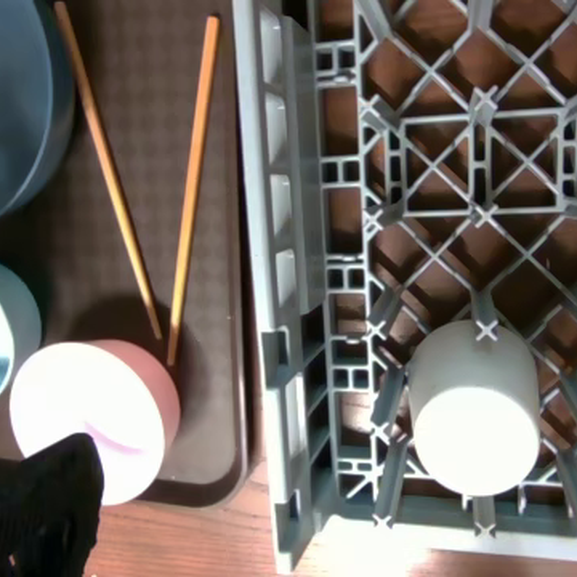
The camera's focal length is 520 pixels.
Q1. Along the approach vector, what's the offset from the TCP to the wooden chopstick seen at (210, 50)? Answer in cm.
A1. Something like 30 cm.

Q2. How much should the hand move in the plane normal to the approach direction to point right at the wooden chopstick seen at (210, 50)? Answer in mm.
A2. To center the wooden chopstick seen at (210, 50) on the tool axis, the gripper moves 92 mm left and 71 mm up.

